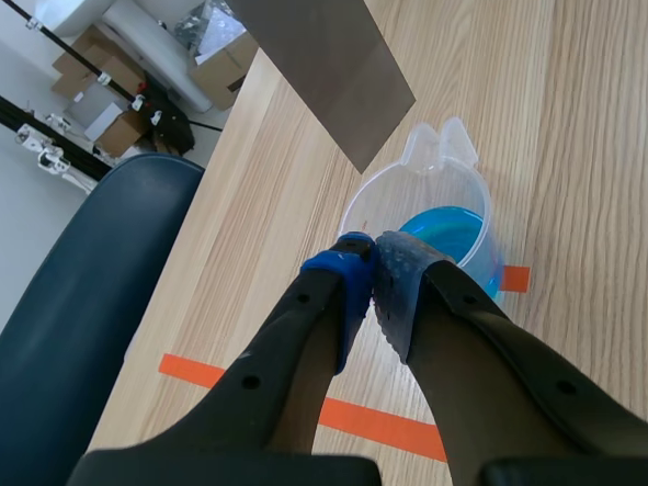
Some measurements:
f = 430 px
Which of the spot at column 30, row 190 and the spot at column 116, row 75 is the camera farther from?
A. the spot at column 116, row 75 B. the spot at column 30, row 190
A
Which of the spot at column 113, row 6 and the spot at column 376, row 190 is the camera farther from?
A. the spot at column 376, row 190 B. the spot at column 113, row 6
B
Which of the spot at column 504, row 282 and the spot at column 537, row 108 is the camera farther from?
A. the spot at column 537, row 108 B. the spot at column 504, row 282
A
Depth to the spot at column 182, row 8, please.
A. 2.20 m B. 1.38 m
A
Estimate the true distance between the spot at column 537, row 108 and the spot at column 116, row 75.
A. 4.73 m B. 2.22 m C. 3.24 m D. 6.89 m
B
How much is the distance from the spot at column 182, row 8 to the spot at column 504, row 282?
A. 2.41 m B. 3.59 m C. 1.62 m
A
